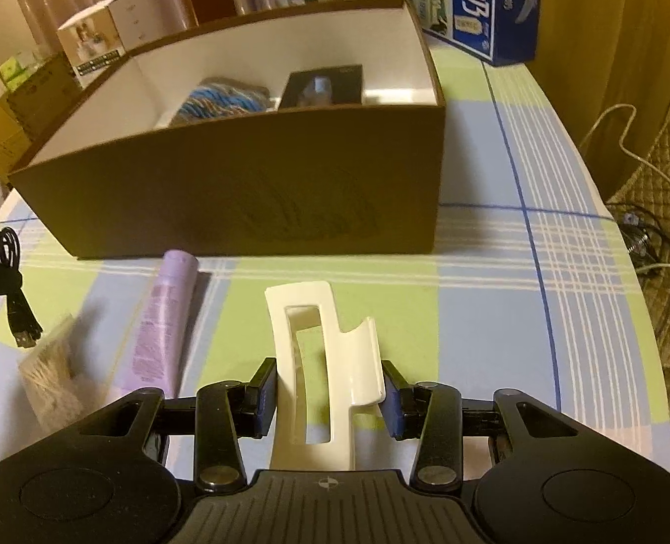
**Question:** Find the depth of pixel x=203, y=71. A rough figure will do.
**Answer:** Depth: 38 cm.

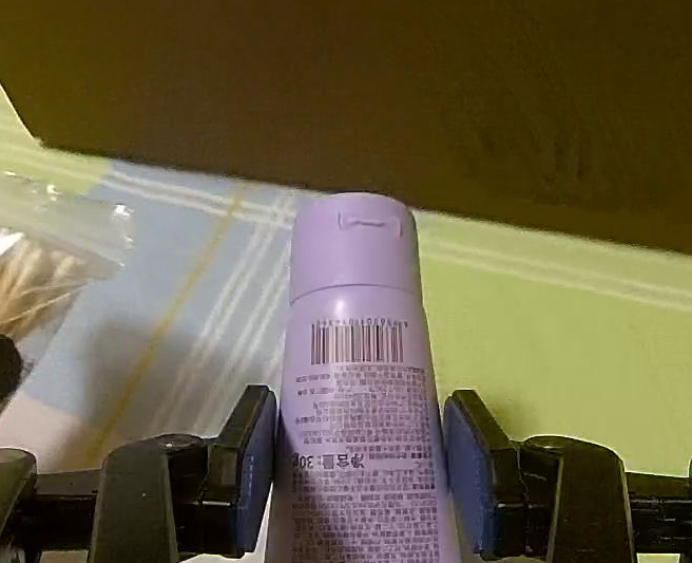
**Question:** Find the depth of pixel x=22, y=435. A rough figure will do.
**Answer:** Depth: 26 cm.

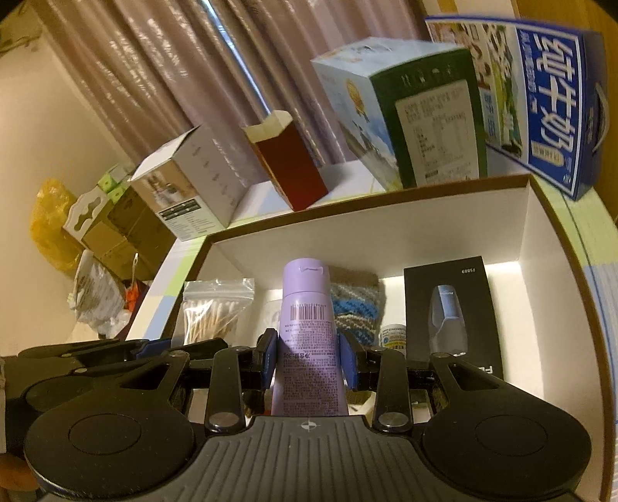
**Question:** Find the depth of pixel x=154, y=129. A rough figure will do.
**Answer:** Depth: 135 cm.

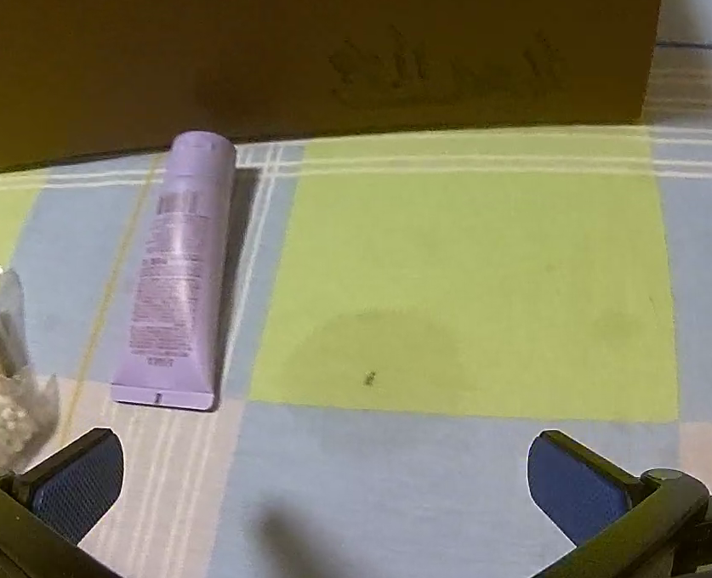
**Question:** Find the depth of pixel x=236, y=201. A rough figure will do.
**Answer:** Depth: 26 cm.

